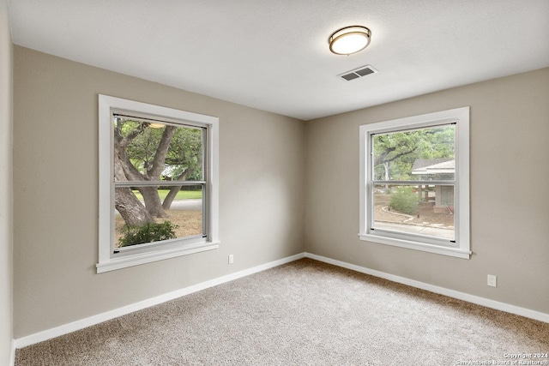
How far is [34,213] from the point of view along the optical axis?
2.25 metres

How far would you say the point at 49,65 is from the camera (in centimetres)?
232

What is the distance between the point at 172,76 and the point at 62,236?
1.80 metres

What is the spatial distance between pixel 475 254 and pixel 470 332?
3.03 ft

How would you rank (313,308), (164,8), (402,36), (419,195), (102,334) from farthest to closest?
(419,195), (313,308), (102,334), (402,36), (164,8)

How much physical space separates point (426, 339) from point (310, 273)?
70.5 inches

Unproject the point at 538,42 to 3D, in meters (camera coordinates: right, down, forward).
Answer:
(2.01, -1.07, 2.10)

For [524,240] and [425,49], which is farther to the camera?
[524,240]

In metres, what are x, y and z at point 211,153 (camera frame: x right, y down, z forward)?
(-0.80, -0.38, 3.49)

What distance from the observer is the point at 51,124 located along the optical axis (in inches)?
91.9

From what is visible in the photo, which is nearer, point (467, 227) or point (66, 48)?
point (66, 48)

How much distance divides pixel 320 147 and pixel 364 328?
2.80 meters

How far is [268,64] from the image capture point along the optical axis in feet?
8.27

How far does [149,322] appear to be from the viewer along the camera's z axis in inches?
102

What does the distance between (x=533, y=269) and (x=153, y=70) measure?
164 inches

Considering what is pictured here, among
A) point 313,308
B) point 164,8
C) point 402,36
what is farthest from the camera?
point 313,308

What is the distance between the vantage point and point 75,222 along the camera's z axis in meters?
2.46

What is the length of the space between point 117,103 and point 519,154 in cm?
399

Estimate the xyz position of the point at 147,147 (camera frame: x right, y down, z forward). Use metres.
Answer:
(-1.40, -0.39, 3.04)

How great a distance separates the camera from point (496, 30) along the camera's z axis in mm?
1927

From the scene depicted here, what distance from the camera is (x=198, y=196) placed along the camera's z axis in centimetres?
348

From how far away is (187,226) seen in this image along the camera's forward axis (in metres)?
3.39
